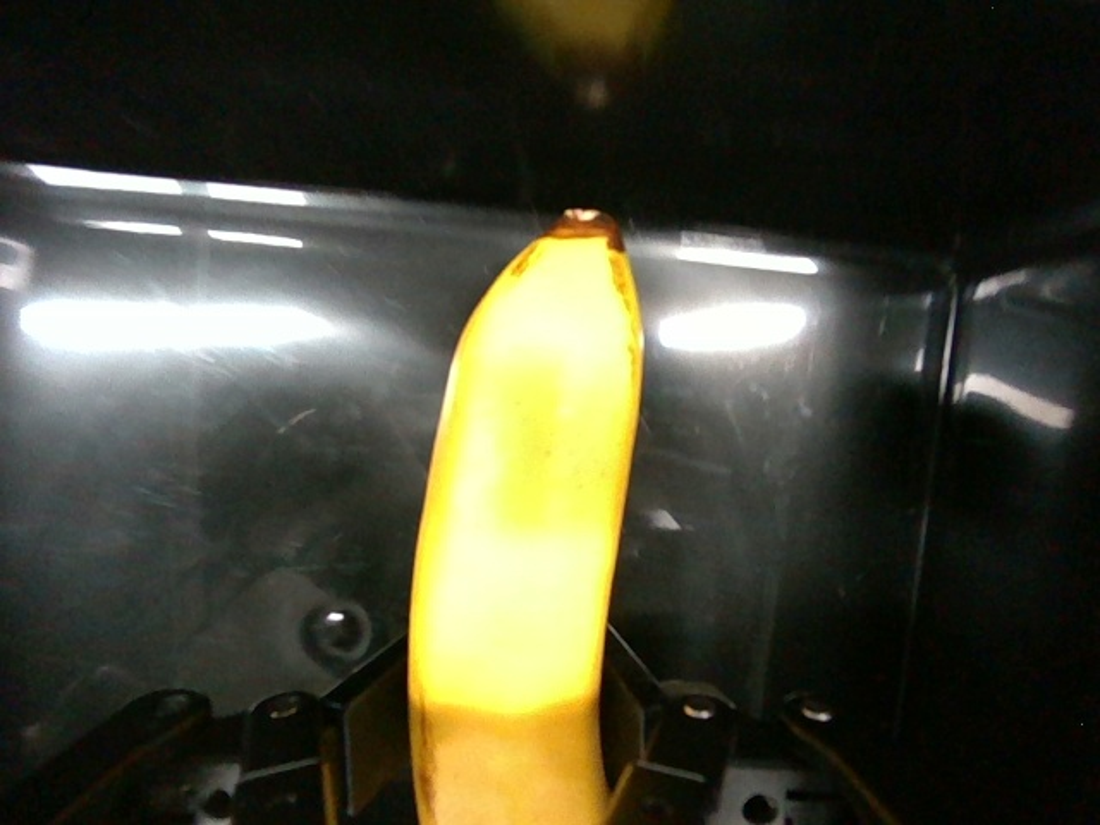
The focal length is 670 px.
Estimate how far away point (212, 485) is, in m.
0.168
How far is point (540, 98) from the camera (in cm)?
11.1
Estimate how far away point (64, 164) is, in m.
0.159
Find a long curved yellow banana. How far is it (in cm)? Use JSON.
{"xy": [528, 476], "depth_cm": 10.7}
